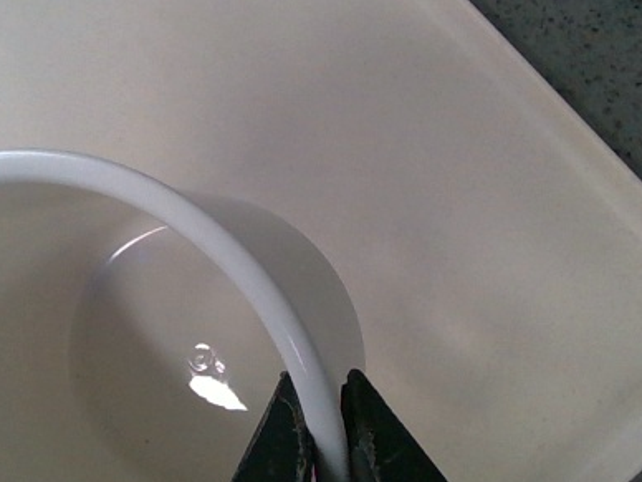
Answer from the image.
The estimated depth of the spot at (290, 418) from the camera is 0.085 metres.
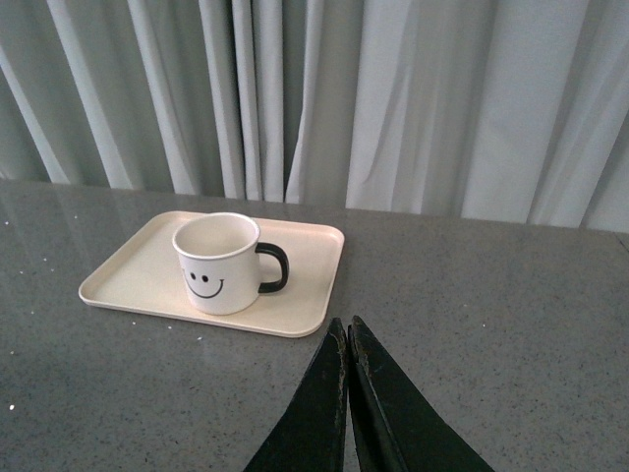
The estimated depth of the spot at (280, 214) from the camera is 0.661 metres.
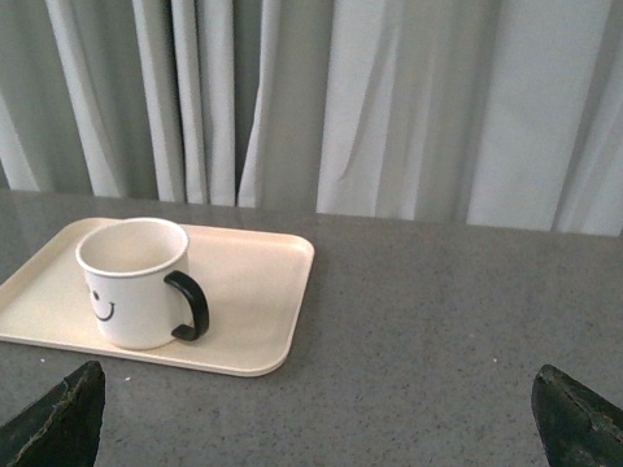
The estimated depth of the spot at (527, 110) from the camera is 0.570 metres.
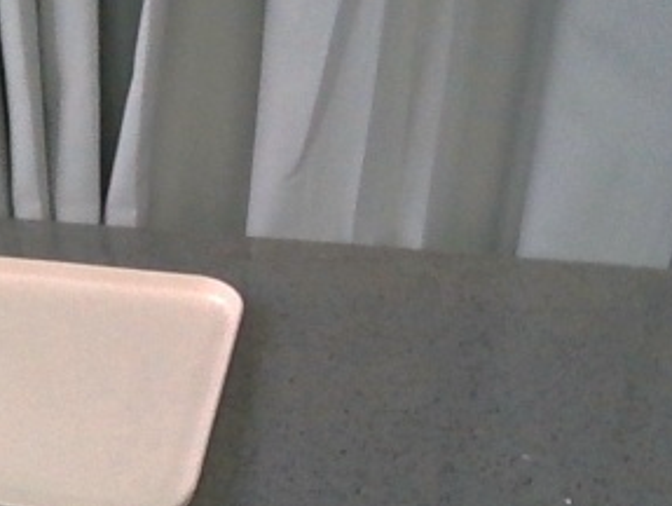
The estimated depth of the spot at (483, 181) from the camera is 0.670 metres.
